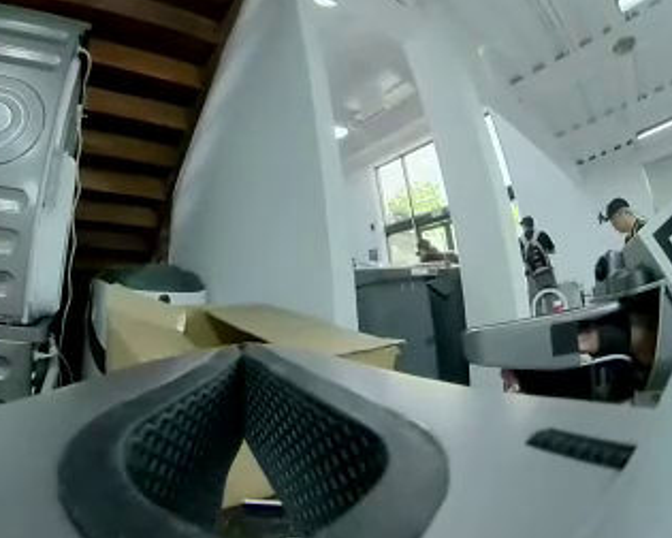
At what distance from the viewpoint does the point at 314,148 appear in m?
1.077

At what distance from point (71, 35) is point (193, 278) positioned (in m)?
1.150

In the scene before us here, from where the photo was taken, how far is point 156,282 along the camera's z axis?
4.106 ft

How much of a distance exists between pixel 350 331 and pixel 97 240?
2091 mm

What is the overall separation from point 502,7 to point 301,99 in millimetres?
1909

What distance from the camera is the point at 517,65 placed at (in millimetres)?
2510

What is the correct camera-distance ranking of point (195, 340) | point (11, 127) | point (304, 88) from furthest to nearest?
point (304, 88) > point (195, 340) > point (11, 127)

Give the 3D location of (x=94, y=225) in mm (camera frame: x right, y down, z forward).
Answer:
(-1683, -248, 1844)

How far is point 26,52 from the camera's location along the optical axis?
1.412 ft

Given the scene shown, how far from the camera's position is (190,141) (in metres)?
1.670

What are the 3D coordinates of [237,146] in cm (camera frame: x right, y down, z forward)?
(-48.3, -62.4, 150.8)

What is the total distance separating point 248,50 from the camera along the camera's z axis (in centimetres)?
145.3

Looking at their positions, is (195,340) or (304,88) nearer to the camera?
(195,340)

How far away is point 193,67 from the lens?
4.682 ft

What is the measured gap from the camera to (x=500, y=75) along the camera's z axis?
2.672m

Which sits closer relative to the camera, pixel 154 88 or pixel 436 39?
pixel 154 88

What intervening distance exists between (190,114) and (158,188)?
0.609 metres

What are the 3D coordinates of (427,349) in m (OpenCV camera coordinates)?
(0.403, 0.350, 1.482)

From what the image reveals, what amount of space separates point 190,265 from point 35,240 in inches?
56.73

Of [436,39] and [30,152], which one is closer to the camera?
[30,152]

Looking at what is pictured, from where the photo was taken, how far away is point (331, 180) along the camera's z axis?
1075 millimetres

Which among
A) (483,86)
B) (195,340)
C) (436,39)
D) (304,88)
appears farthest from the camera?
(483,86)

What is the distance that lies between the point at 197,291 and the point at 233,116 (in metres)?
0.970
